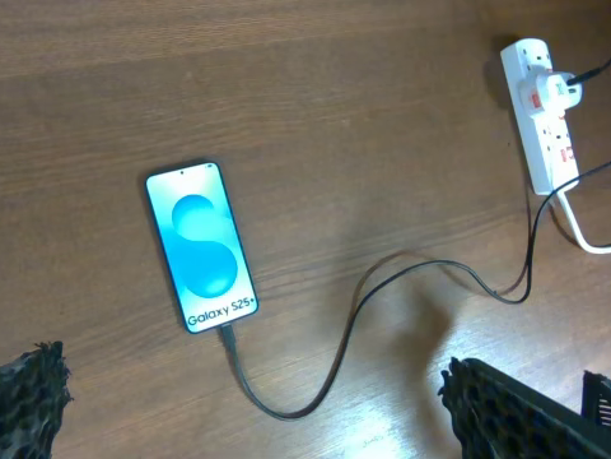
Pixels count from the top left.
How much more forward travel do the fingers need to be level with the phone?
Around 0.276 metres
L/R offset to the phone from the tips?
0.055 metres left
